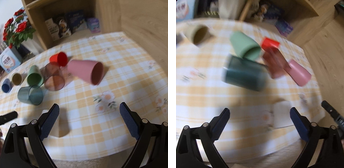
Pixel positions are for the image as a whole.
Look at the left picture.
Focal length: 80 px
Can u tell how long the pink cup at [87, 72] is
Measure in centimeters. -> I'd guess 12.3 cm.
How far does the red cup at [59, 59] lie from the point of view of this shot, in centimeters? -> It's 30.7 cm away.
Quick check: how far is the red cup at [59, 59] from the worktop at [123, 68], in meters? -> Best guess: 0.249 m.
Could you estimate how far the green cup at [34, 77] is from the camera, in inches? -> I'd say 12.3 in.
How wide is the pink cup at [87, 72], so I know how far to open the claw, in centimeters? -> Close to 6.1 cm.
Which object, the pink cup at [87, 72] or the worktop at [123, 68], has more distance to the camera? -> The worktop lies farther out.
